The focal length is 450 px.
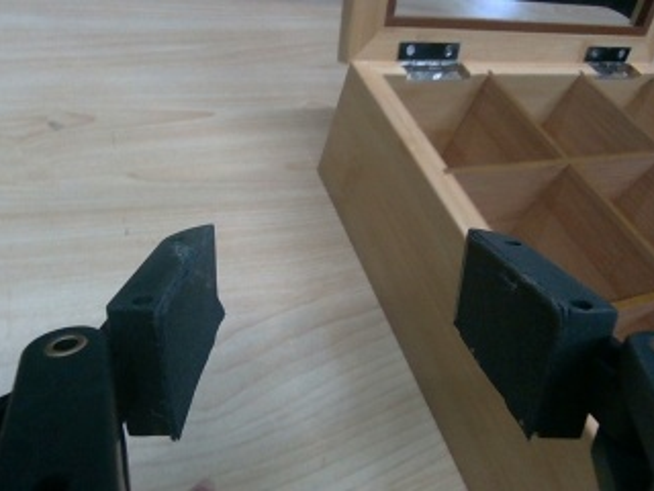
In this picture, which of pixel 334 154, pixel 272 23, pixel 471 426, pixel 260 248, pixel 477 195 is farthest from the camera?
pixel 272 23

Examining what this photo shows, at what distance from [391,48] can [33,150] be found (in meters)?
0.198

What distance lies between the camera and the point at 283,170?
10.54 inches

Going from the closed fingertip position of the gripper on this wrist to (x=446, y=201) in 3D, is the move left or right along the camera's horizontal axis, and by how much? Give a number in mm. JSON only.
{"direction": "right", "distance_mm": 43}

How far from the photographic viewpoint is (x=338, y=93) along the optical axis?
0.332 metres

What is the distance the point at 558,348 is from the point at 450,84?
7.62 inches

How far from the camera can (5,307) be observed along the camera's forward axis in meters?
0.178

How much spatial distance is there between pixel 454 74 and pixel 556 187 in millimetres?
78

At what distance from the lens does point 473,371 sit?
0.560 ft

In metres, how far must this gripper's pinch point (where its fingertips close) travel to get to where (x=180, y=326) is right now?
0.046

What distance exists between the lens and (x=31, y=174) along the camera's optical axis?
0.728 feet

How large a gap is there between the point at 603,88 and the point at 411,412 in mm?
238

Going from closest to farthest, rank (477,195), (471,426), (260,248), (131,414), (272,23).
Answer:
(131,414)
(471,426)
(477,195)
(260,248)
(272,23)

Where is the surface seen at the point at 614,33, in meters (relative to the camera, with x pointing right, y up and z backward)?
(0.177, 0.131, -0.285)

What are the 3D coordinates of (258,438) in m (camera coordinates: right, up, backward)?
(-0.027, -0.076, -0.172)

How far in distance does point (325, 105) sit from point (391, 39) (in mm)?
101

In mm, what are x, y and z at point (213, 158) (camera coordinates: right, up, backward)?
(-68, 52, -260)

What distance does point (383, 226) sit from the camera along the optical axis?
213 mm

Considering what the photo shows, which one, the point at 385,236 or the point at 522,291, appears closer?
the point at 522,291

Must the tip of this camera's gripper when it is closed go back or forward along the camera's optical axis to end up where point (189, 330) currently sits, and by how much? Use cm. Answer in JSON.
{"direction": "back", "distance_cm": 3.1}

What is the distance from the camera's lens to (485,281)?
0.095 meters

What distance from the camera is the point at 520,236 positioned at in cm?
23.9

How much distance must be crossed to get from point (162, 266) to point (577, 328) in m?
0.073

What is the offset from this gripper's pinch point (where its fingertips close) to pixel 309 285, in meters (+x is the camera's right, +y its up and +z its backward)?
(-0.011, -0.012, -0.108)

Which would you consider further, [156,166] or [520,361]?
[156,166]

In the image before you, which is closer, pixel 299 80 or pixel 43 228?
pixel 43 228

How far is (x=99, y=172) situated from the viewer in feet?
0.766
